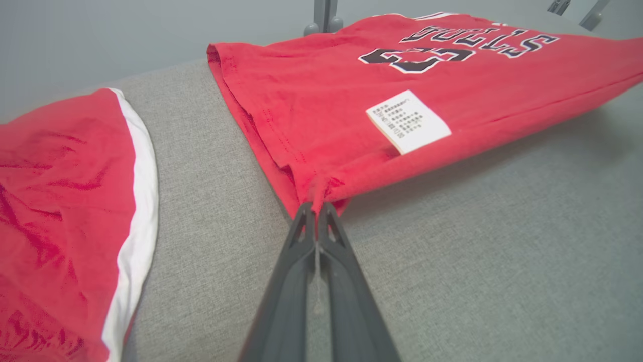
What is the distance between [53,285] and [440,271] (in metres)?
0.238

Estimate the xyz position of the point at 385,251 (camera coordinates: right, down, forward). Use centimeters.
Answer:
(4.4, 4.2, 17.0)

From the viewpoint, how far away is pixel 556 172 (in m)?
0.225

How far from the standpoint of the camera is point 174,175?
18.6 cm

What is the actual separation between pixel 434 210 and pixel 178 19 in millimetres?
548

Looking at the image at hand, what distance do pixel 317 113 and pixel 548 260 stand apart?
0.214m

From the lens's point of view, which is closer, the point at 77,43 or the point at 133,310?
the point at 133,310

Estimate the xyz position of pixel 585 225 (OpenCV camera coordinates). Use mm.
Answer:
(230, 30, 203)

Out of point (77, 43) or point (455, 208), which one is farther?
point (77, 43)

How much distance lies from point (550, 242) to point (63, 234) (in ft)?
1.154

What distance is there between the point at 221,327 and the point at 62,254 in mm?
110

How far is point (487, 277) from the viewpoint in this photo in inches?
6.71

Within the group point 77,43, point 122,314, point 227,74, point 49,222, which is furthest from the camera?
point 77,43

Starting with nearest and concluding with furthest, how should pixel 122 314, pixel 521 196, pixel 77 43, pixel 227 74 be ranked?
pixel 122 314
pixel 521 196
pixel 227 74
pixel 77 43

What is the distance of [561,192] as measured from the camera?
215mm

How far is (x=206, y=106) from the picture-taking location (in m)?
0.231

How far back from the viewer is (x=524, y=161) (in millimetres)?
225

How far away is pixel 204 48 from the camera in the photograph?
500mm

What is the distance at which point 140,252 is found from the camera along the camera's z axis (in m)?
0.151

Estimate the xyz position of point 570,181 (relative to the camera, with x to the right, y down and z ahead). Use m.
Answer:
(0.237, -0.010, 0.223)

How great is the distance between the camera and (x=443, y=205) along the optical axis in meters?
0.191

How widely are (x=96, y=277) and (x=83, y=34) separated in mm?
492

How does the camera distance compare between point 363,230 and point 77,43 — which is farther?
point 77,43
